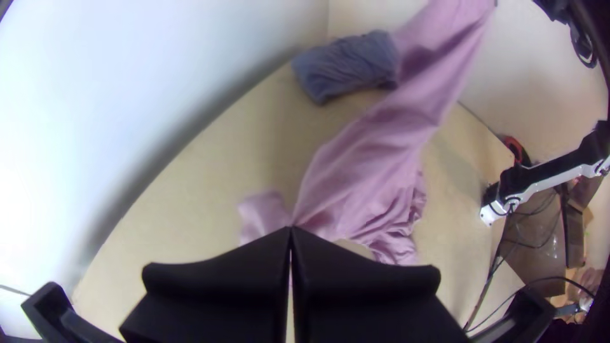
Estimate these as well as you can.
> distance from the spot at pixel (256, 124) to the spot at pixel (431, 260)?
A) 198.9 cm B) 47.5 cm C) 97.2 cm
B) 47.5 cm
> Need the camera-distance difference: the spot at pixel (155, 150) minus the spot at pixel (245, 178).
A) 16.9 cm B) 9.5 cm
A) 16.9 cm
> What is the distance between the camera and the spot at pixel (256, 124)?
A) 69.6 cm B) 99.9 cm C) 33.8 cm D) 48.5 cm
D) 48.5 cm
> How far back from the lens is the spot at pixel (431, 260)?
A) 7.5 cm B) 73.3 cm C) 34.2 cm D) 16.0 cm
C) 34.2 cm
